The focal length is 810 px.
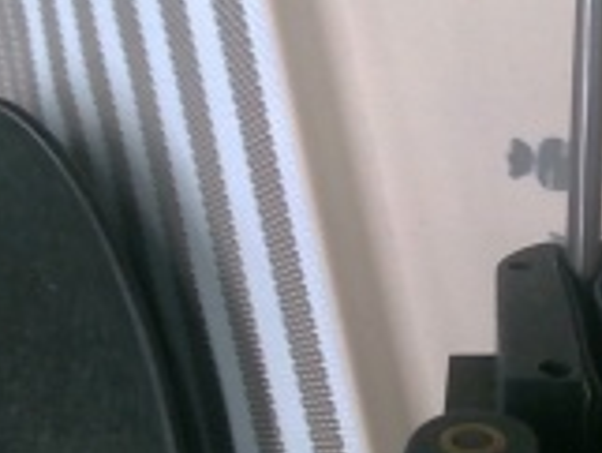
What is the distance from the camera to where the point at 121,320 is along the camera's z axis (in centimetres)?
22.2

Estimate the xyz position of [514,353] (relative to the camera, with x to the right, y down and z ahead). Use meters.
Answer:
(0.021, 0.012, 0.077)

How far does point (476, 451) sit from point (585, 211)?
0.124 ft

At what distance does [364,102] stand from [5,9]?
0.18 m

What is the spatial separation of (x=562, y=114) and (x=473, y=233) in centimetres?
2.7

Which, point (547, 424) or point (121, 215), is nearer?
point (547, 424)

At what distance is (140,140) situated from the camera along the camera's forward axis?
23.3 centimetres

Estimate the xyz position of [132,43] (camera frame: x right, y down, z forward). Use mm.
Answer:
(-42, -48, 231)

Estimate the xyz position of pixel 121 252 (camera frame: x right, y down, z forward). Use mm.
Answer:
(-39, 6, 199)

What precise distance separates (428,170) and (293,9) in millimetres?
41

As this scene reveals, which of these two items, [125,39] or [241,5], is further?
[125,39]

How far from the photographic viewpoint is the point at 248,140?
0.19m

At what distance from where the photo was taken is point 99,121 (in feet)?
0.83

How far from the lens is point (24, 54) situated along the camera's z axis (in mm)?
289

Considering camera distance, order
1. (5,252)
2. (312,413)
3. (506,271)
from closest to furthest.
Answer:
(506,271) < (312,413) < (5,252)

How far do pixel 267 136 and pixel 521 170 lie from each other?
73 millimetres

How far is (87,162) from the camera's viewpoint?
0.26 metres

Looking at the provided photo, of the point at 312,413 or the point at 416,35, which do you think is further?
the point at 312,413

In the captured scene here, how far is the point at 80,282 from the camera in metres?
0.24

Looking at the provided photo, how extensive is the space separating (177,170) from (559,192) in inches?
4.74

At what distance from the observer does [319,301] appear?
17.6cm

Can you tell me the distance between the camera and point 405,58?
14.6cm

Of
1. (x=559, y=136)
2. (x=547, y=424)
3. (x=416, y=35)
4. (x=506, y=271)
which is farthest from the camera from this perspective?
(x=416, y=35)
